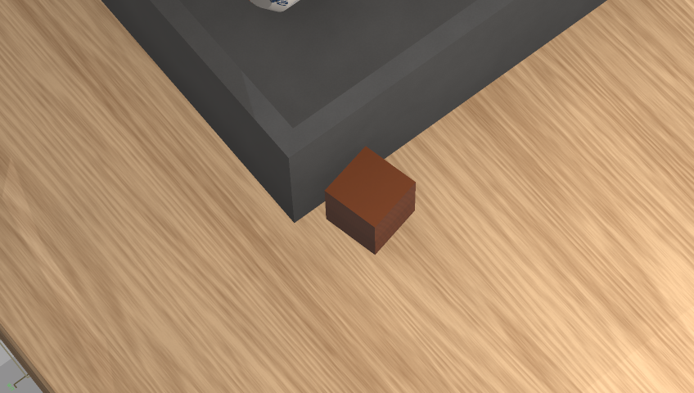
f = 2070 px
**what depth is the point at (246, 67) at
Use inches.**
44.7

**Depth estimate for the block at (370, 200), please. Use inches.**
41.9

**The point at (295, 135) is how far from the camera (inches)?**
40.8

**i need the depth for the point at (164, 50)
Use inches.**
43.6

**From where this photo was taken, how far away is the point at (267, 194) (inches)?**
43.5

